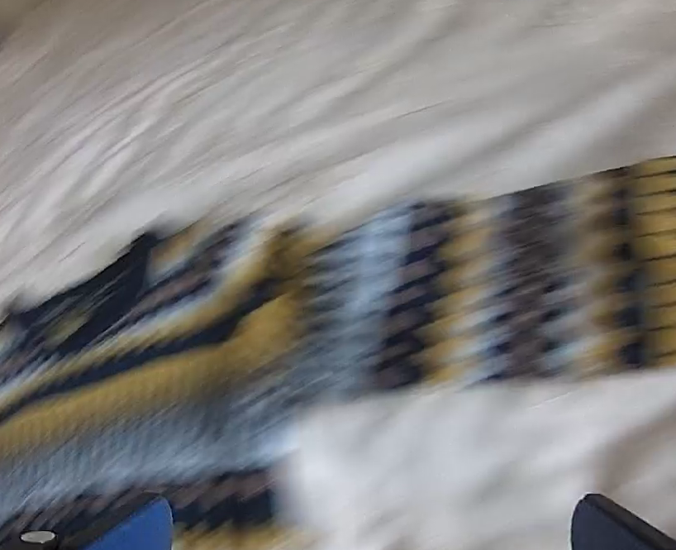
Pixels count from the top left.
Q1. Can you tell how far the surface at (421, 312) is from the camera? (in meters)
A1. 0.368 m.

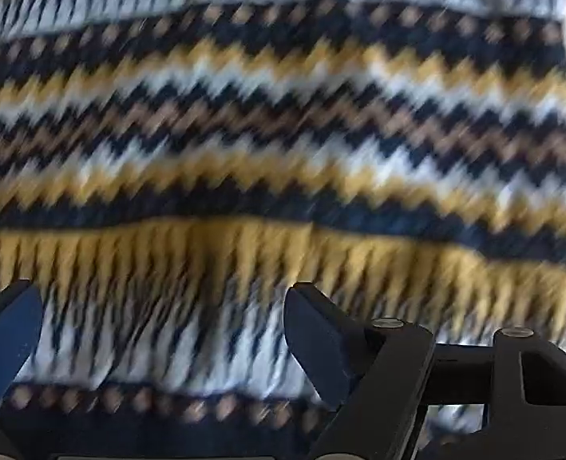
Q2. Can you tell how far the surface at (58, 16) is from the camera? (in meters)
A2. 0.364 m.

